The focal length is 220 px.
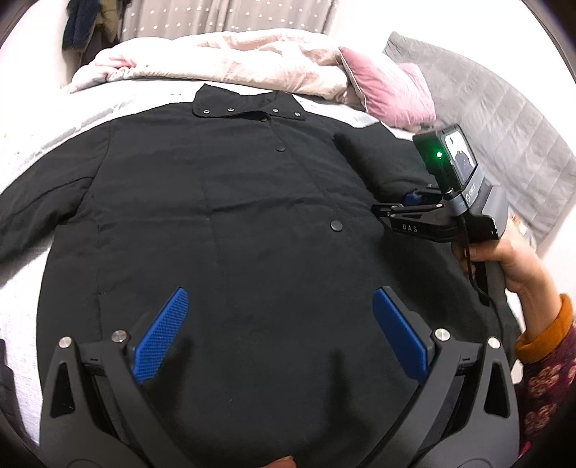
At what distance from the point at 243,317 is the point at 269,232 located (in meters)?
0.080

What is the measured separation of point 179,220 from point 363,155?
279 mm

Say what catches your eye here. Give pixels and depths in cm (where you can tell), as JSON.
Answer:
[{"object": "pink pillow", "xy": [392, 94], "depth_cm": 67.2}, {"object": "heaped pink duvet", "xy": [230, 58], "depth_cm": 56.8}, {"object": "bed", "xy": [47, 144]}]

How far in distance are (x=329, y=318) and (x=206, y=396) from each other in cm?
10.6

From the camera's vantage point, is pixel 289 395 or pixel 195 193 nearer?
pixel 289 395

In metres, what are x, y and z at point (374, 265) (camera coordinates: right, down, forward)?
(0.091, 0.034, 0.202)

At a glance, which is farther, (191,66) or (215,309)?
(191,66)

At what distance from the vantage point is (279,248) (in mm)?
188

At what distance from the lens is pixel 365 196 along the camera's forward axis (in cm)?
27.8

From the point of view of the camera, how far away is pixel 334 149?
1.131 feet

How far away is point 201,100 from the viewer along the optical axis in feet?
1.205

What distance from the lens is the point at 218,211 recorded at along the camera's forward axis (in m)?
0.202

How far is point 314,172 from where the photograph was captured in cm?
28.2

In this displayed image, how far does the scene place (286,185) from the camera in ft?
0.821

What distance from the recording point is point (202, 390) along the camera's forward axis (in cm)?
10.5

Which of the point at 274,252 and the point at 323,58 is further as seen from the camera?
the point at 323,58

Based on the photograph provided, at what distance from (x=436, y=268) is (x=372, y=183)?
14.6cm

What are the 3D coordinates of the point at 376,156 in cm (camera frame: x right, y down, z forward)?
(14.8, -11.5, 31.2)
